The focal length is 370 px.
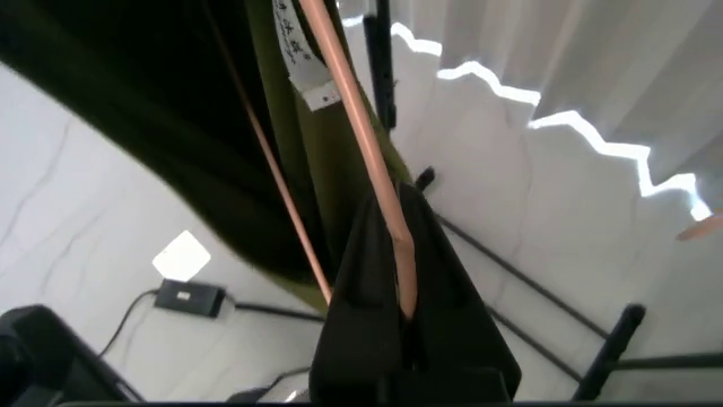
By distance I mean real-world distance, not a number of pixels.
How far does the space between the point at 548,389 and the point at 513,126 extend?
0.853 metres

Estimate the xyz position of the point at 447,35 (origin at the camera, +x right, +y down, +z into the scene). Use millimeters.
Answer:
(328, -609, 1326)

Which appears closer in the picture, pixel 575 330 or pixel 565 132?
pixel 575 330

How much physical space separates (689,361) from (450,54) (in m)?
1.158

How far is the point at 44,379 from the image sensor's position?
37.4cm

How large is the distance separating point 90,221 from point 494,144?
153.4 cm

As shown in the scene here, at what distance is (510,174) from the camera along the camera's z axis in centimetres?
123.3

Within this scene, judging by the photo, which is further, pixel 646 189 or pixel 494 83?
pixel 494 83

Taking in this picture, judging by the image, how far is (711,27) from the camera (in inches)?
31.49

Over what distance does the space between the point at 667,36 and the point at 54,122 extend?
2.247 metres

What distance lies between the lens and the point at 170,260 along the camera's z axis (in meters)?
1.271

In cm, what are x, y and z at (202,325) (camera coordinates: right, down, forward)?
(-50.0, 39.6, 115.8)

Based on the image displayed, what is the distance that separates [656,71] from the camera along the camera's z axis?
0.933 meters

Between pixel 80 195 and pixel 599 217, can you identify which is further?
pixel 80 195

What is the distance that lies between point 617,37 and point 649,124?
293mm

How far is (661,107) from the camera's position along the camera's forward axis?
1.004m

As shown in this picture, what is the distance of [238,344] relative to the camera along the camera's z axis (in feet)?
3.675

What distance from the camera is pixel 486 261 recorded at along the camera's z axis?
1.126 m

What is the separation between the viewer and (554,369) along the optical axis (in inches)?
38.49

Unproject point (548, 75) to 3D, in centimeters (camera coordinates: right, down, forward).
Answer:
(61.4, -40.8, 116.3)

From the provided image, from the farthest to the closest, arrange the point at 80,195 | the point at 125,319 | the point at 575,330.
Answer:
the point at 80,195 > the point at 125,319 > the point at 575,330

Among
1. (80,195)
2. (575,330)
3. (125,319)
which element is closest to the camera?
(575,330)

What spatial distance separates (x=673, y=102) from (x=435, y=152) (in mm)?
679
